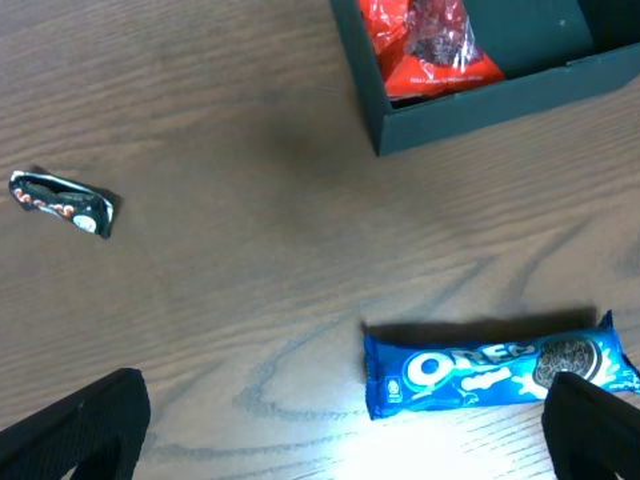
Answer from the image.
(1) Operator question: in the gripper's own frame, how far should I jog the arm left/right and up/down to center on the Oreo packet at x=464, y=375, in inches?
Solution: Right 3.1 in / down 5.1 in.
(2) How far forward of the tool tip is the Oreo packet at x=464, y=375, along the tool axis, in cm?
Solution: 14.2 cm.
